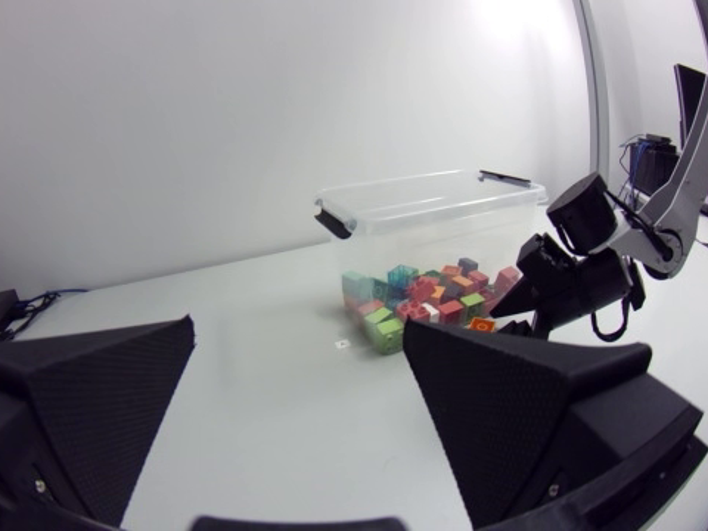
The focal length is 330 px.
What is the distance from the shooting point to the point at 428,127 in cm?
79.6

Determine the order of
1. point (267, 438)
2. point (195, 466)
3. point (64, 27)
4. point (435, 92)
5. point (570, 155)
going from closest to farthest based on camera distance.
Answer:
point (195, 466), point (267, 438), point (64, 27), point (435, 92), point (570, 155)

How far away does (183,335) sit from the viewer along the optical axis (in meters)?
0.09

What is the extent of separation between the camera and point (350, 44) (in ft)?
2.11

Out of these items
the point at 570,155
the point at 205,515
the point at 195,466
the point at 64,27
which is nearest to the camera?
the point at 205,515

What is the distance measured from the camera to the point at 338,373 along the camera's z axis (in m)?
0.37

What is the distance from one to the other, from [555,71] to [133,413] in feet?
4.62

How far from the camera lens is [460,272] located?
386mm

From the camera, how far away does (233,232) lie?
27.38 inches

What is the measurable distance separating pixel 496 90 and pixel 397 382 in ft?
2.95

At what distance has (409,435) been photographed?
28.5 centimetres

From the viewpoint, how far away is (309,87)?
0.65m

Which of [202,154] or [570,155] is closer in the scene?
[202,154]

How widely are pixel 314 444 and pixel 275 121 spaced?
2.003ft

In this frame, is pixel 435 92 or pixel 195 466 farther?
pixel 435 92

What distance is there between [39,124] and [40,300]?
16.00 inches

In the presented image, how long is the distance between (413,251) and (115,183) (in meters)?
0.61

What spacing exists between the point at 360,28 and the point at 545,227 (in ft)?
2.18

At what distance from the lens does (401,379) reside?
0.36 m

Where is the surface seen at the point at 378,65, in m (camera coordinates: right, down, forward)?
(0.074, -0.464, 0.687)

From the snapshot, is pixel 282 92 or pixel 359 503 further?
pixel 282 92

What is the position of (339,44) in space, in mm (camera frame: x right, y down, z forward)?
(-13, -492, 635)

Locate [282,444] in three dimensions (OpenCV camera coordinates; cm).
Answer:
(-6.1, 17.1, 28.0)
